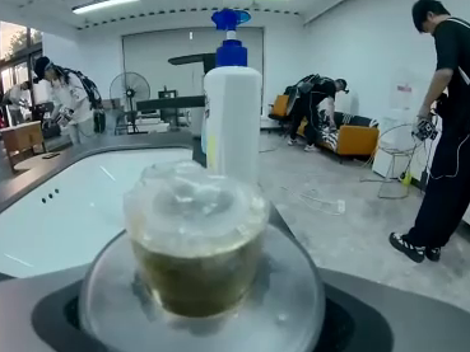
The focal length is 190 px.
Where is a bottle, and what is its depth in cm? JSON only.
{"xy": [231, 85], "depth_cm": 14.2}
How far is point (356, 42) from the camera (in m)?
2.399
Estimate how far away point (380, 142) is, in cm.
189.7
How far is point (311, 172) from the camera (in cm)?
228.8
